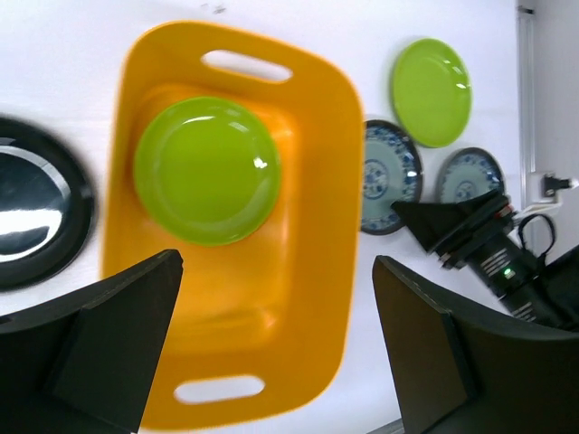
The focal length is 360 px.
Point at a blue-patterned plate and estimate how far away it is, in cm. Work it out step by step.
Position in the image: (393, 166)
Edges: (390, 232), (395, 126)
Span in the image = sqrt((395 - 390)^2 + (232 - 126)^2) = 106 px
Physical span ≈ 14.5 cm
Distance from the camera = focal length * physical span / span in the image = 360 * 14.5 / 106 = 49.2 cm
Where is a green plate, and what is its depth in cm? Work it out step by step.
Position in the image: (431, 83)
Edges: (428, 38), (435, 147)
Span in the image = sqrt((435 - 428)^2 + (147 - 38)^2) = 109 px
Physical span ≈ 15.2 cm
Distance from the camera = focal length * physical span / span in the image = 360 * 15.2 / 109 = 50.2 cm
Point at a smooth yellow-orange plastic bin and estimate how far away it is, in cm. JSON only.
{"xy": [262, 309], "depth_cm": 41.6}
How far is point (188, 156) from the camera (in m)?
0.35
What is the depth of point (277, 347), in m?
0.38
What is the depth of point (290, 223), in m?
0.42
